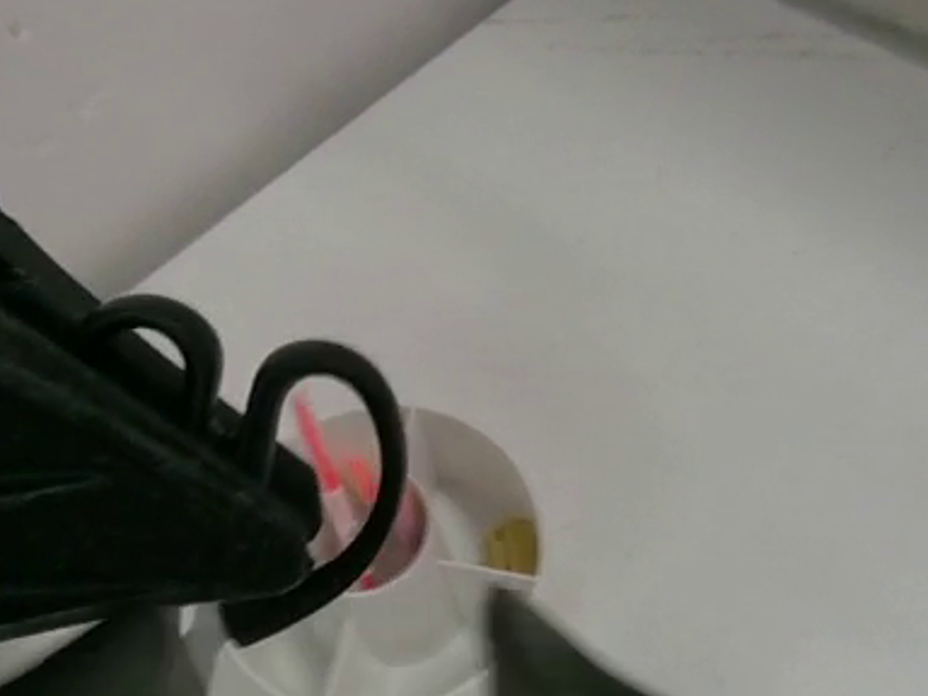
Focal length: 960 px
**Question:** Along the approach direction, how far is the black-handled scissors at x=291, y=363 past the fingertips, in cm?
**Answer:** 3.4

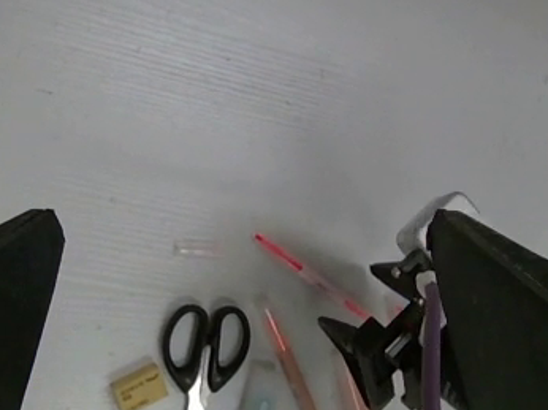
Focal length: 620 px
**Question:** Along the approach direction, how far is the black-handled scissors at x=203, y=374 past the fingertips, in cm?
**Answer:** 7.4

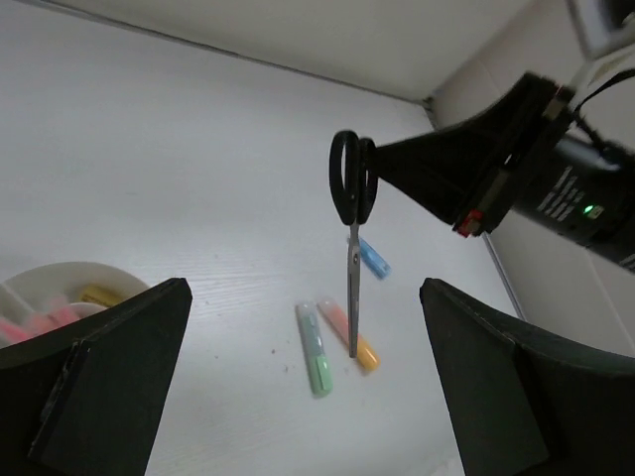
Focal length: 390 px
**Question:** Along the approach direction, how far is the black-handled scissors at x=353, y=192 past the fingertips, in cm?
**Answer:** 11.2

